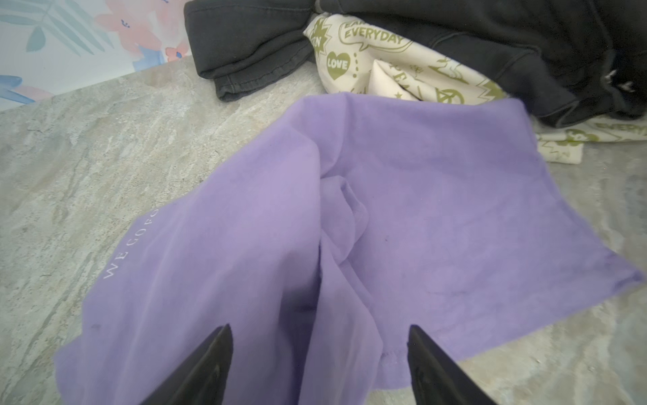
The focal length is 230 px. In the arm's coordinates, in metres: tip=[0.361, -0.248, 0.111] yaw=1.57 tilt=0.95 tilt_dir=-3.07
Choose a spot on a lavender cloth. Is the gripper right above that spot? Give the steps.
Lavender cloth: pixel (389, 214)
Spot straight below the gripper: (321, 337)
Gap right in the picture ≈ 0.062 m
Gap up in the picture ≈ 0.095 m
Picture right, in the arm's axes = (cos(yaw), sin(yaw)) = (cos(1.57), sin(1.57)) = (0.001, 1.000)
Picture up, in the arm's axes = (-sin(yaw), cos(yaw)) = (-1.000, 0.001)
Move = gap right · picture right + gap up · picture up = 0.062 · (0.001, 1.000) + 0.095 · (-1.000, 0.001) = (-0.095, 0.062) m
Target = tip + move = (0.361, -0.248) + (-0.095, 0.062) = (0.266, -0.186) m
Distance to move = √((-0.095)² + 0.062²) = 0.113 m
Lined up (within 0.02 m)? 0.113 ≥ 0.02, so no
